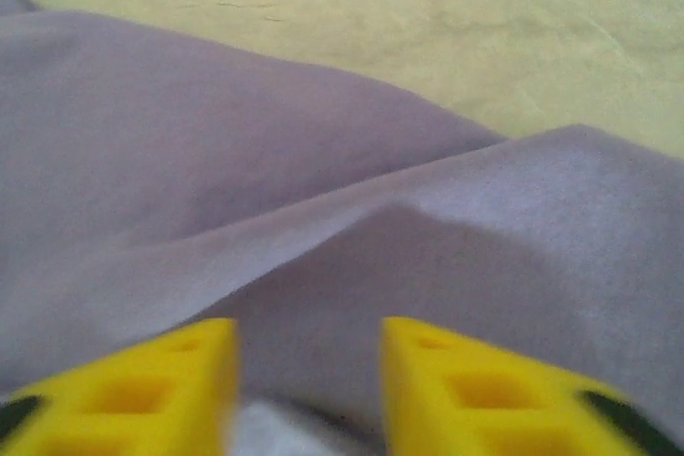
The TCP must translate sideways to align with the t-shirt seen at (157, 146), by 5.4 cm to the left.
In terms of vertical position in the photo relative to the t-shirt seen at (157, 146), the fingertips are further down.
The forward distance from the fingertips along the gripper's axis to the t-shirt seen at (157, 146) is 9.5 cm.
